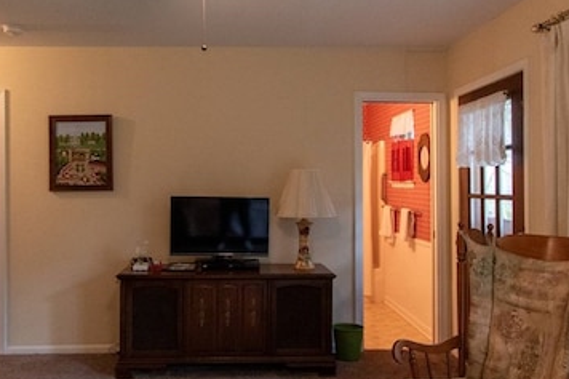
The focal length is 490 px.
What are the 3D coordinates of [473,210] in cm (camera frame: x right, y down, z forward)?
(134, 15, 390)

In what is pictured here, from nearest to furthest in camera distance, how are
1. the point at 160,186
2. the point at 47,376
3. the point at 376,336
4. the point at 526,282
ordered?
the point at 526,282, the point at 47,376, the point at 160,186, the point at 376,336

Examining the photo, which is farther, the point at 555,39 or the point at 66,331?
the point at 66,331

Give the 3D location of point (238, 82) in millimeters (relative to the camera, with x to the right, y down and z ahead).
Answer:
(-391, -876, 4002)

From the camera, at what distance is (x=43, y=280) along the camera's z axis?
146 inches

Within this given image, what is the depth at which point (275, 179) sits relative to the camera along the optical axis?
4065mm

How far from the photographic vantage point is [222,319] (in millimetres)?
3468

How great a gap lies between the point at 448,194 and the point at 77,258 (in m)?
3.04

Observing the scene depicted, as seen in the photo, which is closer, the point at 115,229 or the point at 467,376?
the point at 467,376

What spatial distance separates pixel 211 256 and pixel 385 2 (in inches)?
84.7

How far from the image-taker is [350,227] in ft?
13.8

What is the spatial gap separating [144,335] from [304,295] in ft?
3.83

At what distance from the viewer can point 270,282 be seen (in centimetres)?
352

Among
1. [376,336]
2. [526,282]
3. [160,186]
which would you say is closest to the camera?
[526,282]

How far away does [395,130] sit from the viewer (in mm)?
5583

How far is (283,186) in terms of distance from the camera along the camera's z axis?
407cm

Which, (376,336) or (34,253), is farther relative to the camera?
(376,336)

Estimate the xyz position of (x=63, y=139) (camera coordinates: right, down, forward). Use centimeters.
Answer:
(-178, -40, 370)

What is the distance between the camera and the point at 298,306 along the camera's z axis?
358 centimetres

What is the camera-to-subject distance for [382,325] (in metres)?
5.00

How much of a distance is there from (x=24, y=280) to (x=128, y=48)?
205 centimetres

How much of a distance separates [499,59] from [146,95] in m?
2.52

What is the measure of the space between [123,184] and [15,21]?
1438 millimetres
